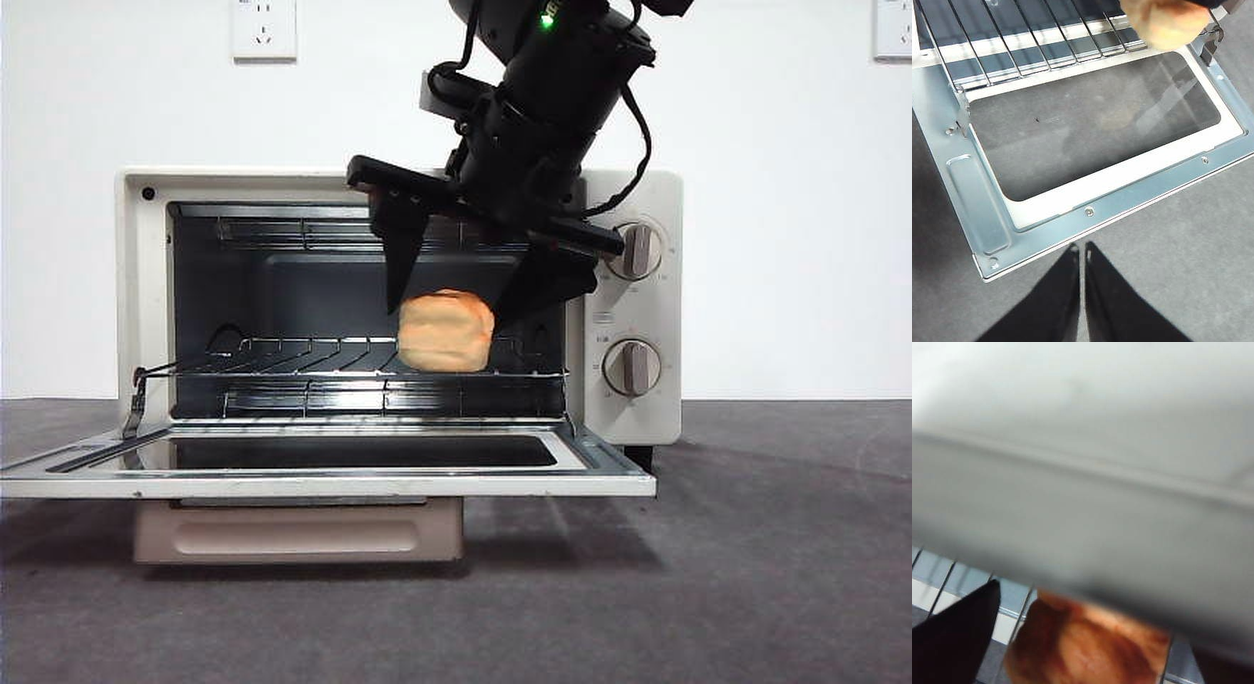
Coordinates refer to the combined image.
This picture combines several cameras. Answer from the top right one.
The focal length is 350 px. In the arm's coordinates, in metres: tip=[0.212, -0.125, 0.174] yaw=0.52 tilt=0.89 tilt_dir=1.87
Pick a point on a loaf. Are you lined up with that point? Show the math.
Loaf: pixel (1166, 17)
Spot straight below the gripper: (1029, 302)
Gap right in the picture ≈ 0.066 m
Gap up in the picture ≈ 0.169 m
Picture right, in the arm's axes = (cos(yaw), sin(yaw)) = (cos(0.52), sin(0.52)) = (0.868, 0.497)
Picture up, in the arm's axes = (-sin(yaw), cos(yaw)) = (-0.497, 0.868)
Move = gap right × picture right + gap up × picture up = 0.066 × (0.868, 0.497) + 0.169 × (-0.497, 0.868) = (-0.027, 0.179) m
New position = tip + move = (0.212, -0.125) + (-0.027, 0.179) = (0.185, 0.054) m
Distance to move = √((-0.027)² + 0.179²) = 0.181 m
Lined up (within 0.02 m)? 0.181 ≥ 0.02, so no
